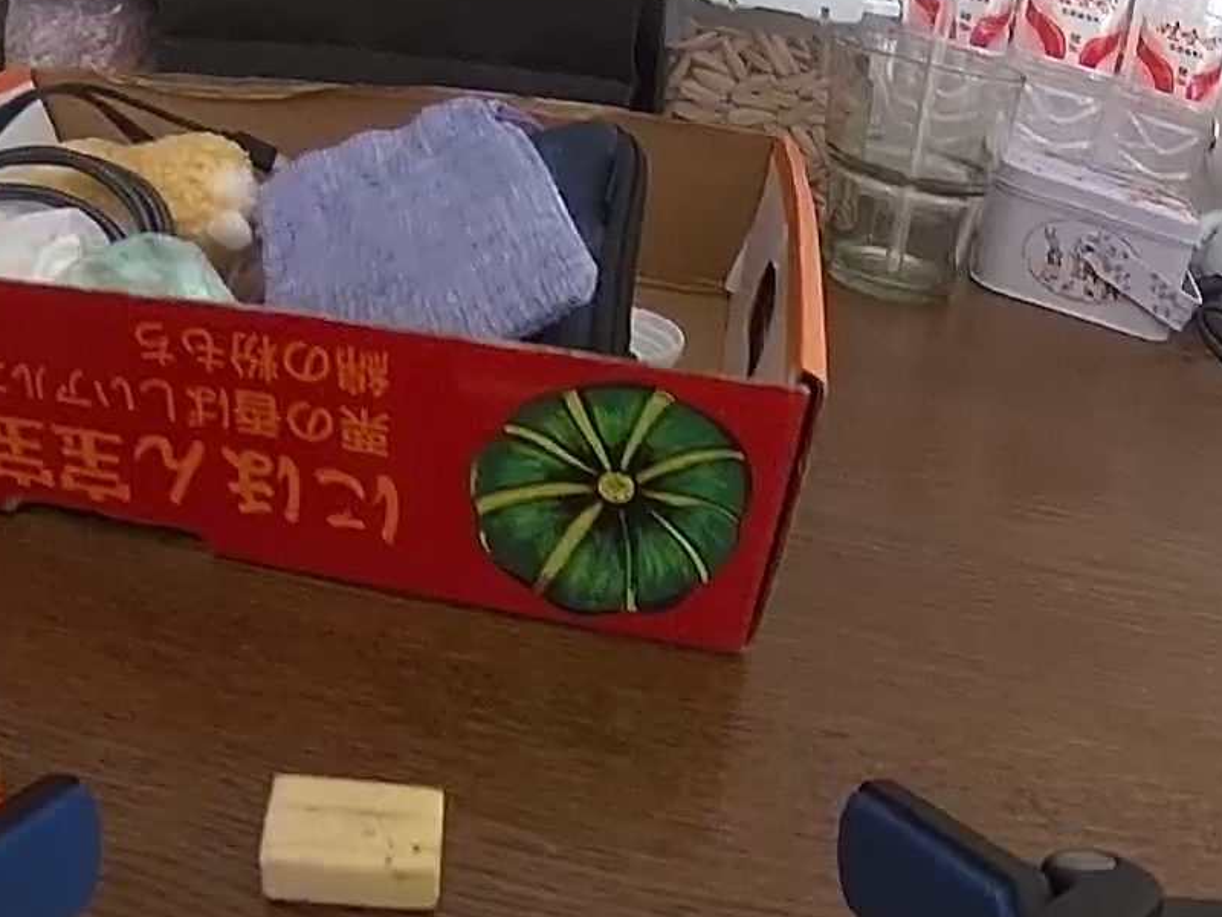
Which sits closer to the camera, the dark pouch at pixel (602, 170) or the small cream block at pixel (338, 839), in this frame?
the small cream block

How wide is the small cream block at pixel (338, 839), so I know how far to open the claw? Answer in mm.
approx. 31 mm

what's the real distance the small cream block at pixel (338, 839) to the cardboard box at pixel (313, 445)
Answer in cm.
approx. 9.3 cm

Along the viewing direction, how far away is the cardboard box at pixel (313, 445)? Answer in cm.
approx. 24.8 cm

